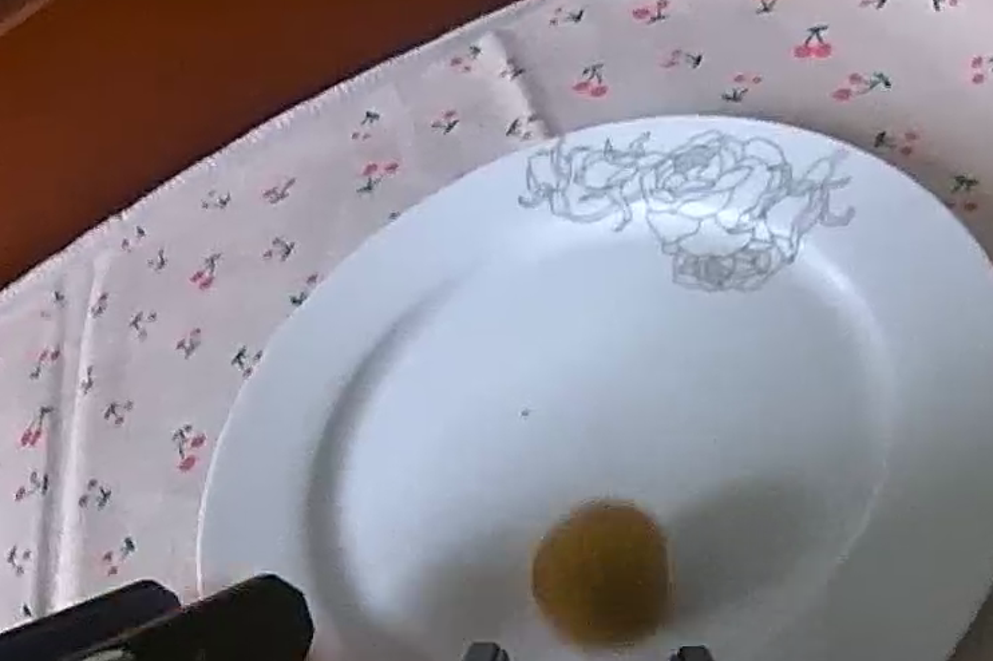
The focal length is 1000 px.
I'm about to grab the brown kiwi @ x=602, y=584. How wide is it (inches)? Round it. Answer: 1 inch
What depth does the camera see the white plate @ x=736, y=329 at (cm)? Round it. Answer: 24 centimetres
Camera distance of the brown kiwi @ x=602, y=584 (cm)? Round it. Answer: 20 centimetres
